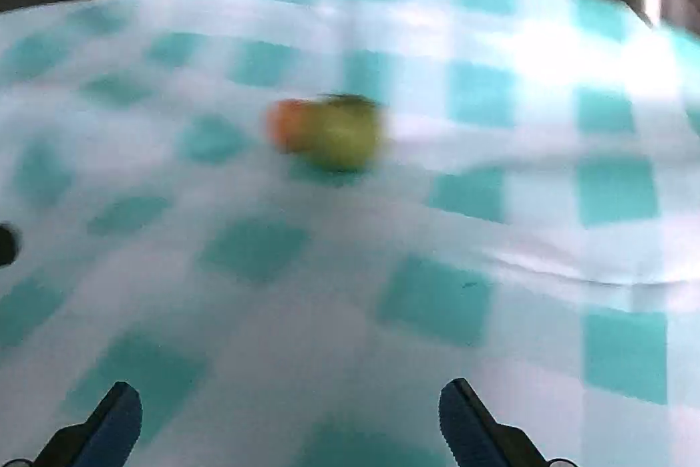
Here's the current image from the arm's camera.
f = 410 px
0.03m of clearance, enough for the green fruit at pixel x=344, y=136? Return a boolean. False
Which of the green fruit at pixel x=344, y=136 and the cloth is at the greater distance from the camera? The green fruit.
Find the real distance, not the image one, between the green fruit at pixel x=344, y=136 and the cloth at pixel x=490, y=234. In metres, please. 0.131m.
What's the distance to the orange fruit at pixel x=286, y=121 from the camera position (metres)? 0.328m.
